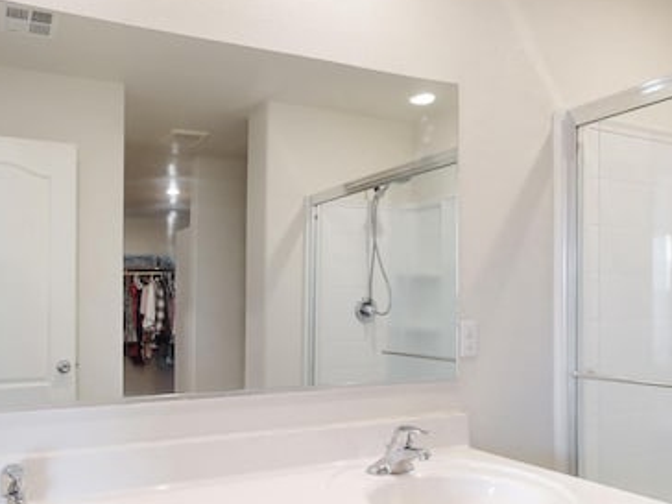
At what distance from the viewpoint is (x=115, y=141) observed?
55.7 inches

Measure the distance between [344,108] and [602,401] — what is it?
1.28 metres

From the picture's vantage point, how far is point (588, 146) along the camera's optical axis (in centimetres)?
215

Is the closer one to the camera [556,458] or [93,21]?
[93,21]

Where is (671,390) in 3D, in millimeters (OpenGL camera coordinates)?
(1112, -478, -2197)

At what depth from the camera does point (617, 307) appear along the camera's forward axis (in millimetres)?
2145

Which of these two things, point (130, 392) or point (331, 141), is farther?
point (331, 141)

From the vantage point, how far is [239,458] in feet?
4.63

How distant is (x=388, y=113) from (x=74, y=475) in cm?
129

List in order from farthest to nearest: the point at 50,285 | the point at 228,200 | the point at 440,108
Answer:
1. the point at 440,108
2. the point at 228,200
3. the point at 50,285

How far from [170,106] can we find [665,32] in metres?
2.00

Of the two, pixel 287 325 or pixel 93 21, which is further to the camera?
pixel 287 325

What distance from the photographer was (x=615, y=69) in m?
2.36

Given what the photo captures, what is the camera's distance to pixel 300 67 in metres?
1.67

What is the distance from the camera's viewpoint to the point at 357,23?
177cm

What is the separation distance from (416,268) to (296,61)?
678 millimetres

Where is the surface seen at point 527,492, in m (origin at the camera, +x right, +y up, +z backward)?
(0.44, -0.57, -1.47)

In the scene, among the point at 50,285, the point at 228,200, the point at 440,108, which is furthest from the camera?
the point at 440,108

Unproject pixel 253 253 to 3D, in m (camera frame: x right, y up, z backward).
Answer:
(-0.22, -0.01, -1.61)

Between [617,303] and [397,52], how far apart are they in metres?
1.10

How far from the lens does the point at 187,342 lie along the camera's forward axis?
56.9 inches

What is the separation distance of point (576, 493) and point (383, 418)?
511 mm

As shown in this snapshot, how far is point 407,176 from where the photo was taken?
72.9 inches
